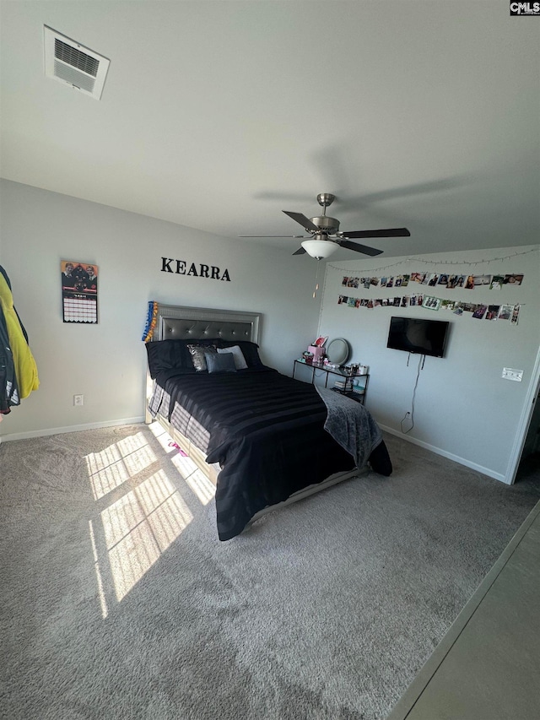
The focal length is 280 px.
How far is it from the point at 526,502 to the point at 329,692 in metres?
2.56

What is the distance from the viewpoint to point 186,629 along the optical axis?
137 cm

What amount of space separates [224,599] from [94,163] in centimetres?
293

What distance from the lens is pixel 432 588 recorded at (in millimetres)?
1703

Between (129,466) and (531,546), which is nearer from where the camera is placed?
(531,546)

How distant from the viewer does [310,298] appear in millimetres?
4840

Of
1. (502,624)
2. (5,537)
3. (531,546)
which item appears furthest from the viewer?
(5,537)

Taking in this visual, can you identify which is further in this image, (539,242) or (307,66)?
(539,242)

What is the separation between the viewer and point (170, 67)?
3.88ft

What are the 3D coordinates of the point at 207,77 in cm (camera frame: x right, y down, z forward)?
(-27, -121, 121)

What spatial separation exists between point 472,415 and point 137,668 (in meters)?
3.59

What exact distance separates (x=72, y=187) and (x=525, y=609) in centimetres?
372

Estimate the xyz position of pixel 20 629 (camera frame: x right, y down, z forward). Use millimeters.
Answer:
(-1142, 1233, 1305)

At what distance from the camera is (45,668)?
1.18 meters

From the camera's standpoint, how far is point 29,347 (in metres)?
2.55

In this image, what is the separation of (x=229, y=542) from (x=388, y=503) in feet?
4.55

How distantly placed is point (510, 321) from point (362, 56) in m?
2.98

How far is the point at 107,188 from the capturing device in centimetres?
250

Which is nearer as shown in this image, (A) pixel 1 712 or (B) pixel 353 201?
(A) pixel 1 712

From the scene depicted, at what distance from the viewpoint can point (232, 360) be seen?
11.5ft

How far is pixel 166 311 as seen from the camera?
347 centimetres

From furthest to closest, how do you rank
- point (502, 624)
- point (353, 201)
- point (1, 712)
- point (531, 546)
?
point (353, 201) → point (1, 712) → point (531, 546) → point (502, 624)

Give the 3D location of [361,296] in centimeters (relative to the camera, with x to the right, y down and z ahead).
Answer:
(141, -97, 438)
